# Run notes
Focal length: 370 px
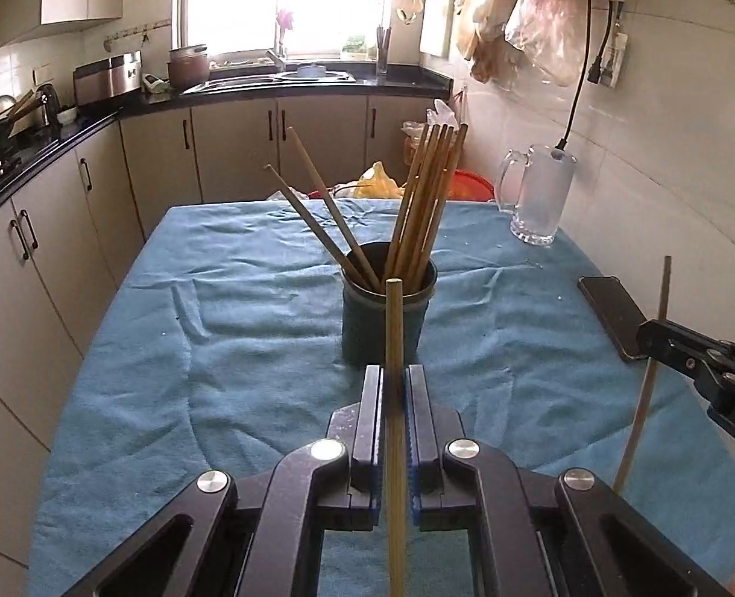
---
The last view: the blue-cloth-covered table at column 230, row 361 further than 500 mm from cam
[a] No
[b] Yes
a
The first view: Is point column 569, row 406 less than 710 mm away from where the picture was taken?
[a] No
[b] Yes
b
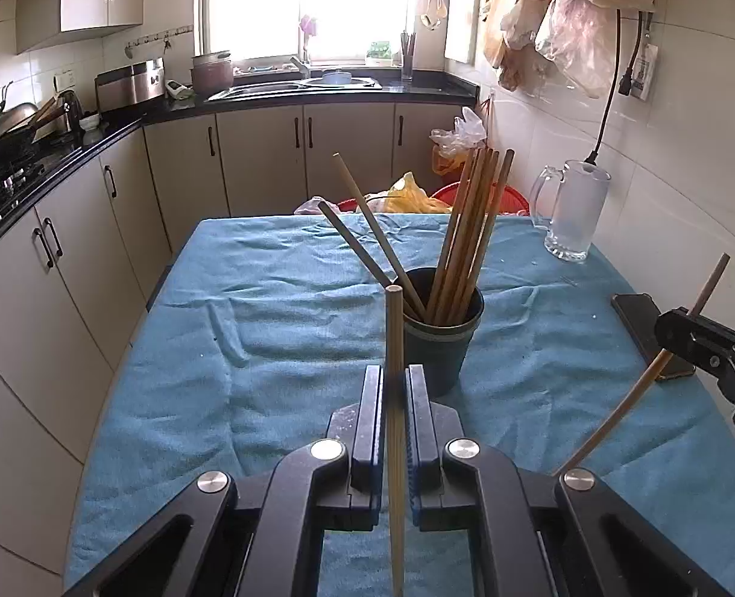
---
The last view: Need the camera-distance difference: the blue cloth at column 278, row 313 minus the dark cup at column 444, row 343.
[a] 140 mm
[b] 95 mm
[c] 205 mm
a
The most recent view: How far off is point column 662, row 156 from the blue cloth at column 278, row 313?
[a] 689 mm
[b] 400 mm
a
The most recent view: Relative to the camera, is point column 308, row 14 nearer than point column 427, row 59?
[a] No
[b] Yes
b
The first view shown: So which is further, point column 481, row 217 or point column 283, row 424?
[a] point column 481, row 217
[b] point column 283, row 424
a
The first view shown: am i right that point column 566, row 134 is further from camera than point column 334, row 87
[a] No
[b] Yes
a
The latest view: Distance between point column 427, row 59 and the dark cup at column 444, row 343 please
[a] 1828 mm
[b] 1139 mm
a
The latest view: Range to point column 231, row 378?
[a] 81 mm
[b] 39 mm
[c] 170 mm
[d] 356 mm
d
